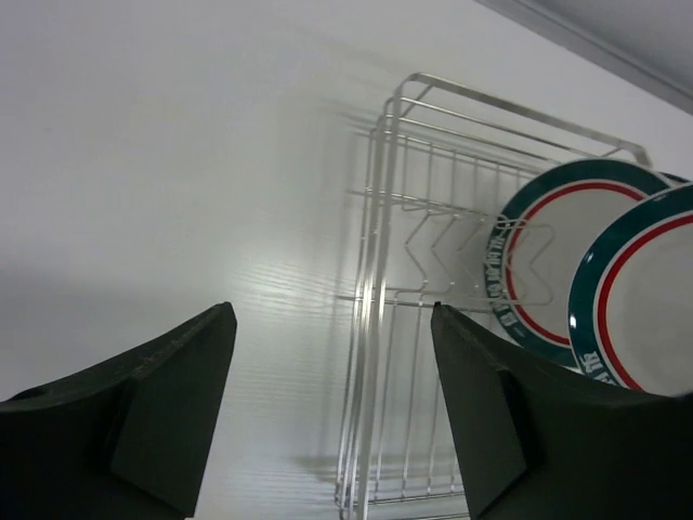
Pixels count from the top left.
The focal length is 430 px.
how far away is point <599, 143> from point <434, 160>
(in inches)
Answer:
10.8 inches.
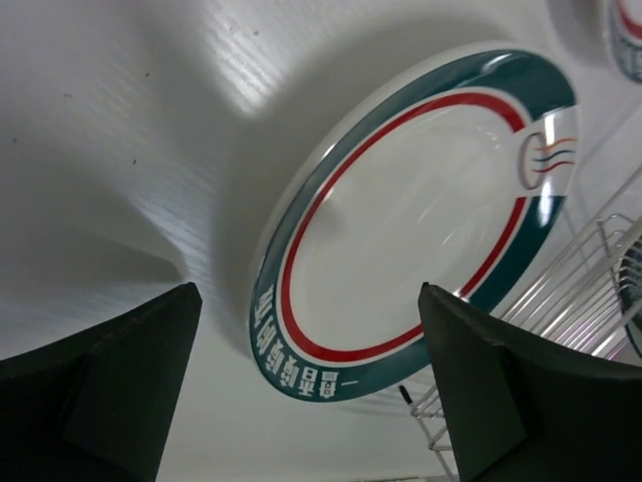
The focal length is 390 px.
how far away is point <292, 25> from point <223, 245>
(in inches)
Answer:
3.1 inches.
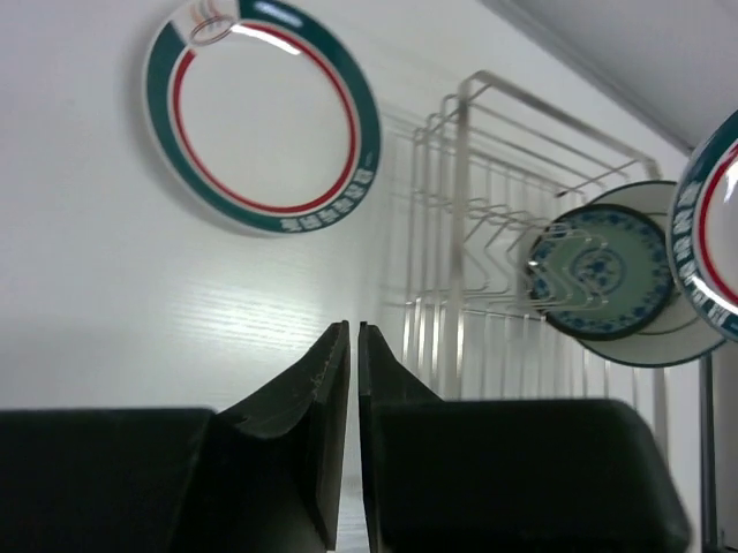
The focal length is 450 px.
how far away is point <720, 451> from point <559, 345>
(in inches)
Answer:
24.3 inches.
